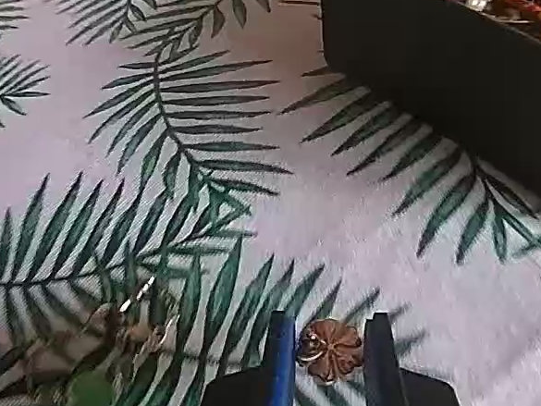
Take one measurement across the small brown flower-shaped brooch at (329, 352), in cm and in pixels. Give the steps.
Actual size ≈ 1.6 cm
Edge pixels: (329, 319), (329, 384)
Size in pixels = 384 - 319 = 65 px
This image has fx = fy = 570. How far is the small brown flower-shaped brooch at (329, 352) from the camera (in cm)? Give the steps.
Depth = focal length × actual size / size in pixels = 570 × 1.6 / 65 = 14.0 cm
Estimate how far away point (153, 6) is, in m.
0.287
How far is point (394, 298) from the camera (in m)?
0.166
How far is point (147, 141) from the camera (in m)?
0.216
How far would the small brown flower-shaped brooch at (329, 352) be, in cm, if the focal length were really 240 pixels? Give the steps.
Depth = focal length × actual size / size in pixels = 240 × 1.6 / 65 = 5.9 cm
